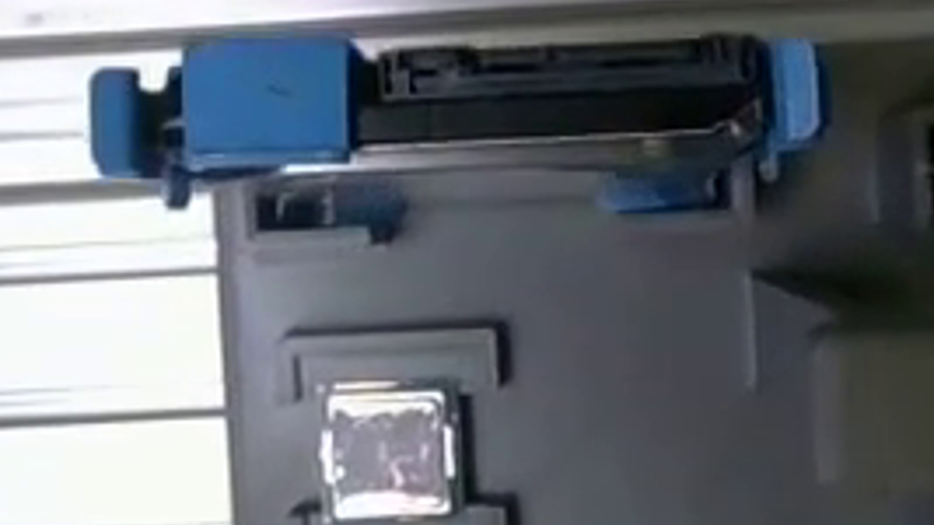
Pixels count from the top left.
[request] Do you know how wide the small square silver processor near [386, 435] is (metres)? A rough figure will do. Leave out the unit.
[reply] 0.04
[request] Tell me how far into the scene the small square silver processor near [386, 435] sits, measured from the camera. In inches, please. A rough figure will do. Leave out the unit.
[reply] 14
